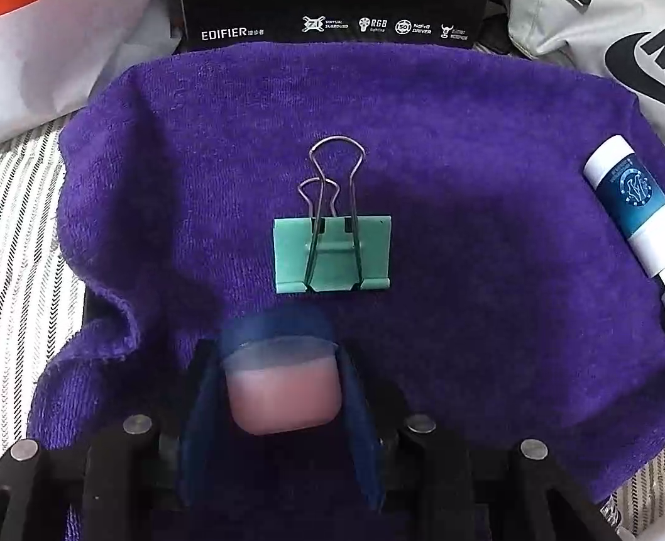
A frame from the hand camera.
[request] How far is the surface at (488, 144) from the surface at (510, 136)?
A) 4.4 cm B) 9.0 cm C) 2.1 cm D) 1.0 cm
[reply] C
[request] the depth at the surface at (488, 144)?
A) 19.1 cm B) 6.2 cm C) 10.9 cm D) 33.4 cm
[reply] A
[request] How much distance separates the camera from the surface at (264, 521)?
A) 1.6 cm B) 5.4 cm C) 2.9 cm D) 10.1 cm
[reply] D
[request] Distance of the surface at (330, 513) from the lens?
A) 21.4 cm B) 10.5 cm C) 43.6 cm D) 5.1 cm
[reply] B
[request] I need to know if the surface at (510, 136) is closer than 30 cm to the camera.
A) No B) Yes
[reply] B
[request] Is it the case that the surface at (240, 425) lies farther from the camera than the surface at (477, 167)?
A) No B) Yes
[reply] A
